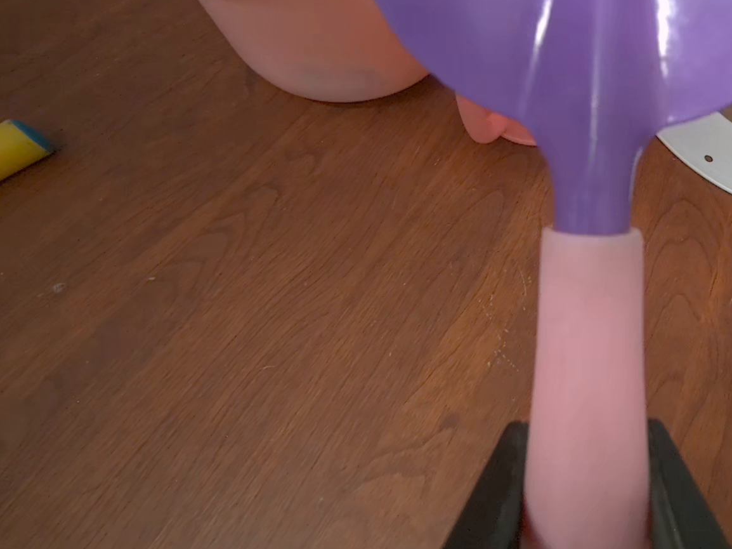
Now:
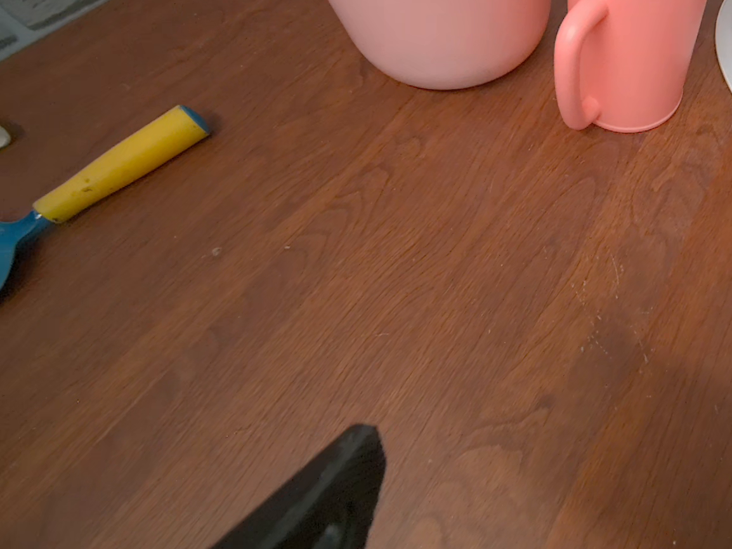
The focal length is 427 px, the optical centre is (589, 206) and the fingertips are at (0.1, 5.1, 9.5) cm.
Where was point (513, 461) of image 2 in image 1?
[414, 487]
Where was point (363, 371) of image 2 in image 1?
[243, 409]
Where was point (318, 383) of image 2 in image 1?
[188, 427]
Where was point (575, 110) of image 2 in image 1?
[480, 124]
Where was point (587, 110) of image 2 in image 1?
[493, 125]
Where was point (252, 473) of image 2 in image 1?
[101, 540]
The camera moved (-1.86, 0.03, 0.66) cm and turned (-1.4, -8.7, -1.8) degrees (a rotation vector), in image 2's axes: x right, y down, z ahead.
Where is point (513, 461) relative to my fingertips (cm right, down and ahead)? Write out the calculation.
Match in image 1: (414, 487)
Lens distortion: small
Corrected for the turn = (414, 487) rotated by (1.4, 8.7, 1.8) degrees = (480, 455)
Shift in x = 480 - 513 = -33 px
Pixels from centre = 480 - 589 = -109 px
Depth = (focal length * move right - pixels from centre * move ahead) / shift = (427 * (-1.86) - (-109) * 0.66) / (-33) = (-794.22 - (-71.94)) / (-33) = -722.28 / (-33) = 21.9 cm
Right of the camera ≈ -3.9 cm
Down from the camera ≈ 12.2 cm
Offset = (right, down, depth) - fingertips = (-3.9, 12.2, 21.9) - (0.1, 5.1, 9.5) = (-4.0, 7.1, 12.4) cm
Between the fingers? no
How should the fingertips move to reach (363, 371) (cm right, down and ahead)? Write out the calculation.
Match in image 1: (243, 409)
Lens distortion: small
Corrected for the turn = (243, 409) rotated by (1.4, 8.7, 1.8) degrees = (337, 368)
Shift in x = 337 - 363 = -26 px
Pixels from centre = 337 - 589 = -252 px
Depth = (focal length * move right - pixels from centre * move ahead) / shift = (427 * (-1.86) - (-252) * 0.66) / (-26) = (-794.22 - (-166.32)) / (-26) = -627.9 / (-26) = 24.1 cm
Right of the camera ≈ -12.7 cm
Down from the camera ≈ 8.8 cm
Offset = (right, down, depth) - fingertips = (-12.7, 8.8, 24.1) - (0.1, 5.1, 9.5) = (-12.8, 3.7, 14.6) cm
Between the fingers? no
